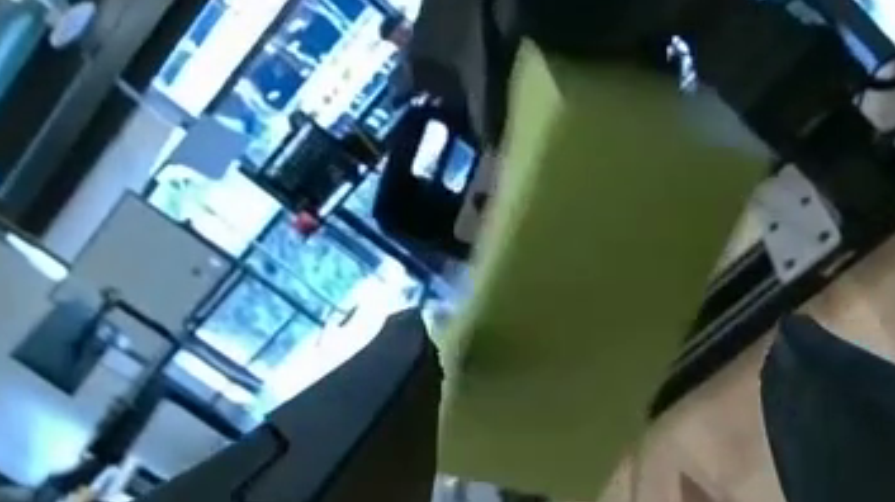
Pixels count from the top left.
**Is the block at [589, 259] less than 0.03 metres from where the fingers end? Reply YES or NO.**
YES

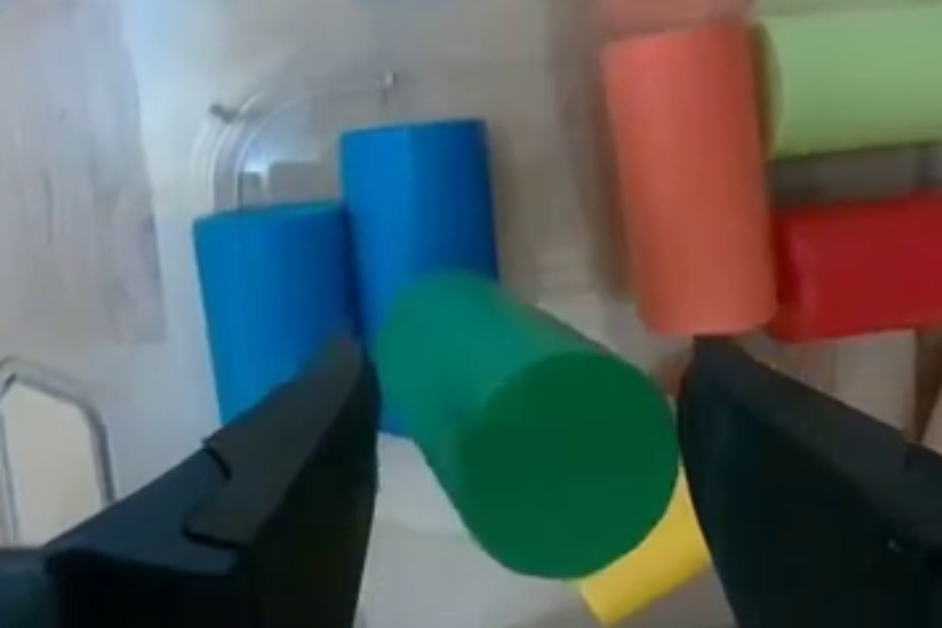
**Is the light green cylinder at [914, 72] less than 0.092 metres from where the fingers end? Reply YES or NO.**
NO

